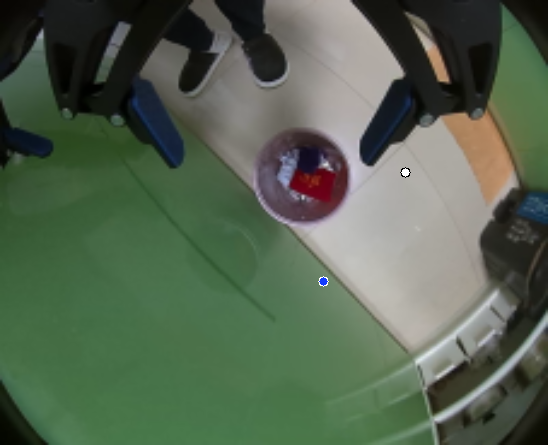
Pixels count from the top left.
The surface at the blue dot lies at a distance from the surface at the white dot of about 42.5 centimetres.
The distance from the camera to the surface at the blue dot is 51.3 centimetres.
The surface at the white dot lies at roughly 55.5 centimetres from the camera.
